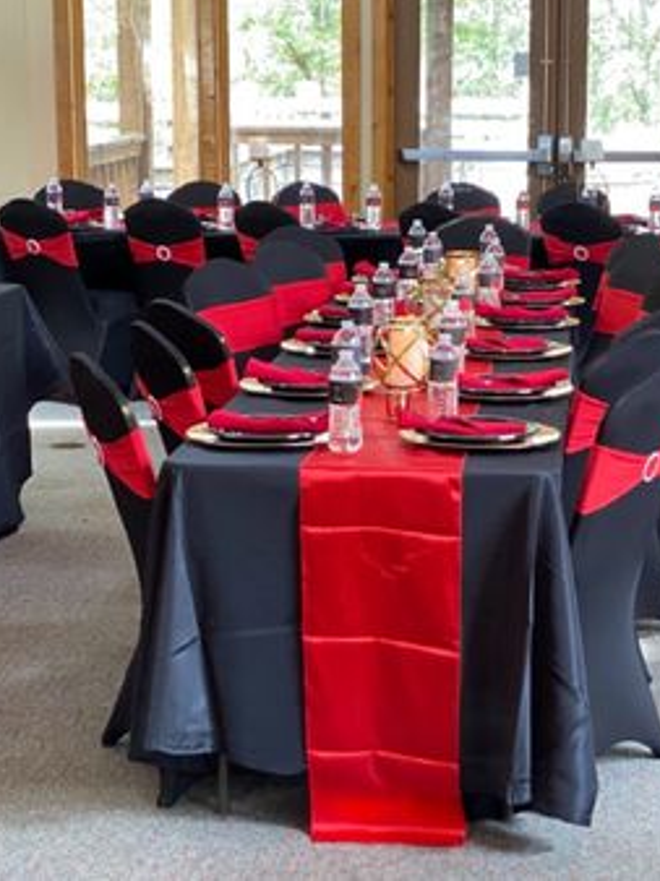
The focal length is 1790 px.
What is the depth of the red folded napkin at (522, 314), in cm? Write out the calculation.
Edges: (476, 314), (569, 314)
True span ≈ 27.2 cm
Span in the image = 569 - 476 = 93 px
Depth = focal length * true span / span in the image = 1790 * 27.2 / 93 = 523.5 cm
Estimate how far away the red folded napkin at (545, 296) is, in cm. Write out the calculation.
Edges: (502, 298), (578, 295)
True span ≈ 23.9 cm
Span in the image = sqrt((578 - 502)^2 + (298 - 295)^2) = 76 px
Depth = focal length * true span / span in the image = 1790 * 23.9 / 76 = 562.9 cm
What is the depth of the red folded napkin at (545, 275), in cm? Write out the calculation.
Edges: (505, 277), (578, 276)
True span ≈ 25.5 cm
Span in the image = sqrt((578 - 505)^2 + (277 - 276)^2) = 73 px
Depth = focal length * true span / span in the image = 1790 * 25.5 / 73 = 625.3 cm
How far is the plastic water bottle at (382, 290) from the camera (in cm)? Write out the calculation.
Edges: (382, 261), (385, 326)
True span ≈ 17.5 cm
Span in the image = sqrt((385 - 382)^2 + (326 - 261)^2) = 65 px
Depth = focal length * true span / span in the image = 1790 * 17.5 / 65 = 481.9 cm
